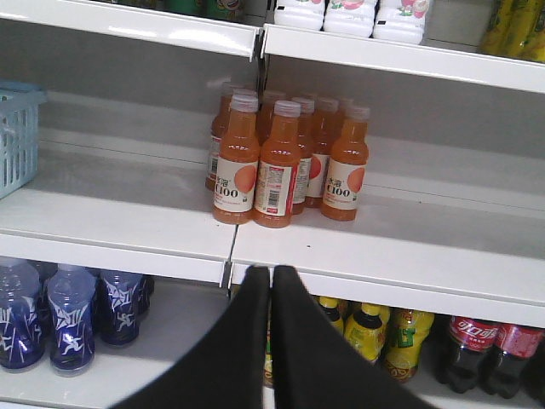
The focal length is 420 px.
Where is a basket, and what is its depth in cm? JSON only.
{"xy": [21, 98], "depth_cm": 61.1}
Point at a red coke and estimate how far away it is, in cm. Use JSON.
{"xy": [517, 341], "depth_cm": 75.2}
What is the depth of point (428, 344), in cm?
88.5
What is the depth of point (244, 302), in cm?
9.4
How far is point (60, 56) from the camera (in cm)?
80.9
